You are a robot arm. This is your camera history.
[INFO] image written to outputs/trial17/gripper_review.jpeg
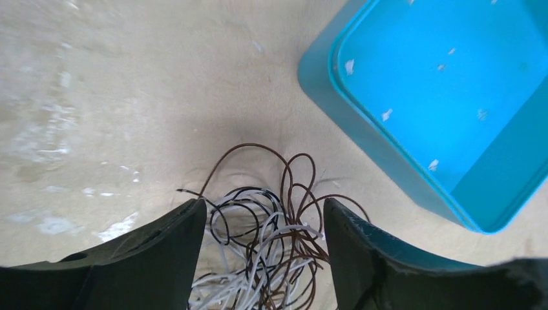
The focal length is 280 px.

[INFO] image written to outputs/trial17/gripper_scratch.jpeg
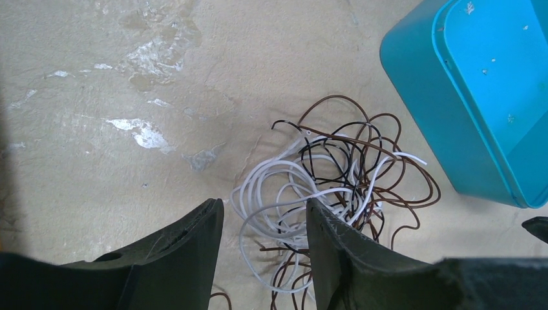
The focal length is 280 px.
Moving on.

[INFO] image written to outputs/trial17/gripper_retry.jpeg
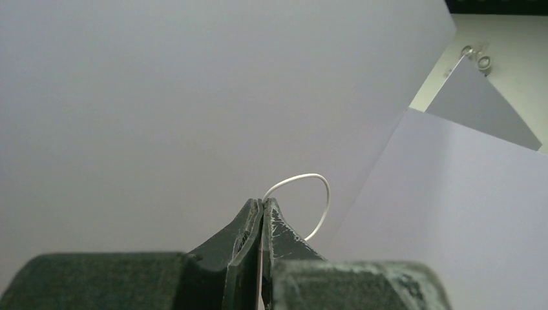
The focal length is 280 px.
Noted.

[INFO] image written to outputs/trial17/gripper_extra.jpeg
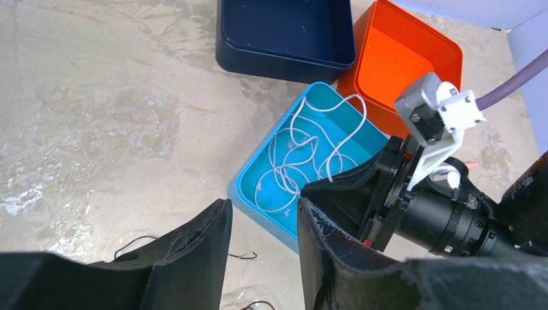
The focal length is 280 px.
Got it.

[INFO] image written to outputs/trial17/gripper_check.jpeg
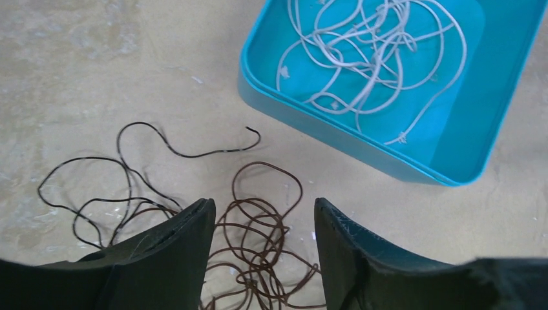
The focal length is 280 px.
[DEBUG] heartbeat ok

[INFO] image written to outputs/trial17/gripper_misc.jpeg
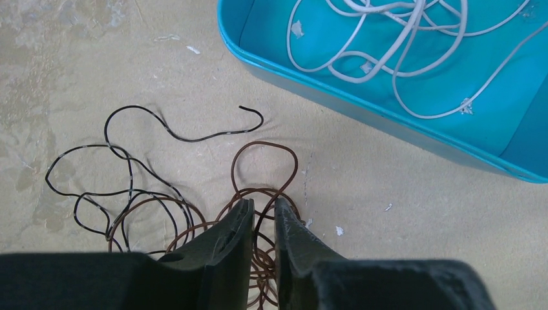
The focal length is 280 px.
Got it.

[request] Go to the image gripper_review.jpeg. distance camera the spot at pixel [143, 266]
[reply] 3.1 inches.
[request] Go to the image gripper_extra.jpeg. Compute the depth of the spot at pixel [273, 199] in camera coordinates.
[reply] 14.0 inches.
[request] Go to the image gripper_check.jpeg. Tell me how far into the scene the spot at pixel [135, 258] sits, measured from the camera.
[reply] 2.8 inches.
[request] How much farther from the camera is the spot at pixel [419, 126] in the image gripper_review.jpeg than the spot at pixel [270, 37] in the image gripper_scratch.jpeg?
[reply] 1.2 inches.
